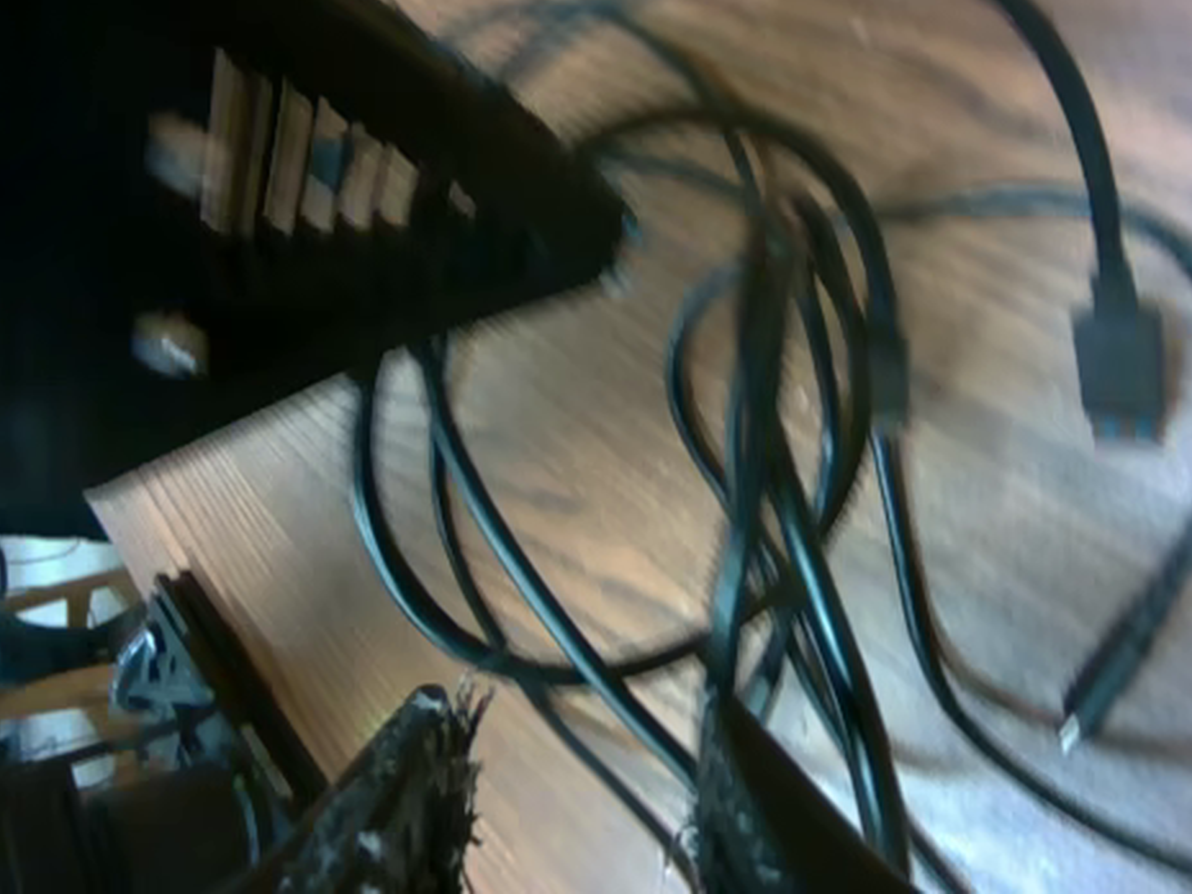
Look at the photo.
In camera coordinates, the small connector @ [1118, 327] has a depth of seventeen centimetres.
Physically, the small connector @ [1118, 327] is about three centimetres in length.
